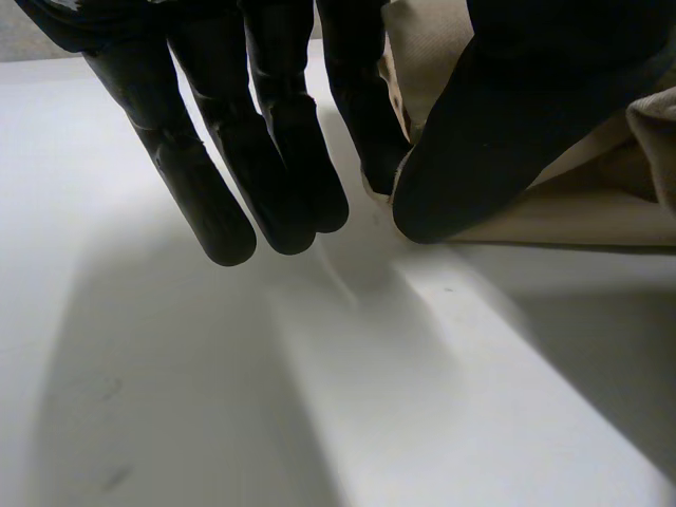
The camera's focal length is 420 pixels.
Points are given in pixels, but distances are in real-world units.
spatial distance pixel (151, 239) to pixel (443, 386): 4.9 in
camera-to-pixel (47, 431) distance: 3.9 in
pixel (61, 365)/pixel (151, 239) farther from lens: pixel (151, 239)
